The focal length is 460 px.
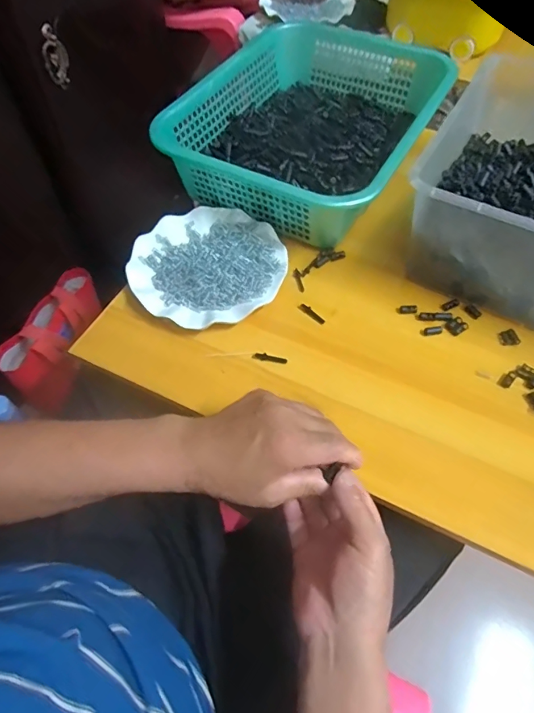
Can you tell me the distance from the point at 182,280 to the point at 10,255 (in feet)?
1.746

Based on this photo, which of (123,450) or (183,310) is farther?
(183,310)

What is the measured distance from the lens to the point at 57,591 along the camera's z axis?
36.4cm

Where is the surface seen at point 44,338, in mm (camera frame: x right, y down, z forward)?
(-408, -33, 840)

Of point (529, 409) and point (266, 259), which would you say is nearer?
point (529, 409)

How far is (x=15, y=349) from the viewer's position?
33.73 inches

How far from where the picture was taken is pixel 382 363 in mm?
495

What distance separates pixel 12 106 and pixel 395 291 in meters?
0.627

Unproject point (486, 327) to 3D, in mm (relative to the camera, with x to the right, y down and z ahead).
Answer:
(246, -32, 512)

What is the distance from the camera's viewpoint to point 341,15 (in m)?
0.904

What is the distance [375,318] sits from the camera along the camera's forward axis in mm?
524

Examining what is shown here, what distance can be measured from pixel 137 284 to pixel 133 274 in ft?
0.056

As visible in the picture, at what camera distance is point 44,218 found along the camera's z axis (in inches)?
34.79

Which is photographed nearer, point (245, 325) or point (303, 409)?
point (303, 409)

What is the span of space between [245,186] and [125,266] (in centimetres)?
17.3

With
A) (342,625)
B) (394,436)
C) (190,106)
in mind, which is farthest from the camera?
(190,106)

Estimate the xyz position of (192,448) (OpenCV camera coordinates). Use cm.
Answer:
(-5.6, 7.0, 34.5)

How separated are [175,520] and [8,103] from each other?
0.649 meters

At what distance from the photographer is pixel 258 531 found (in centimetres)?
55.0

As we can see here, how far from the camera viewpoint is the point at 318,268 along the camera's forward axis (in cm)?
56.3

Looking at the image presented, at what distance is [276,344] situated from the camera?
0.504 m

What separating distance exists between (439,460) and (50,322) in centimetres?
77.7

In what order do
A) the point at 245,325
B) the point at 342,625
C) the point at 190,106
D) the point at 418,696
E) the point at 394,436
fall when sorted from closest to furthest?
1. the point at 342,625
2. the point at 418,696
3. the point at 394,436
4. the point at 245,325
5. the point at 190,106
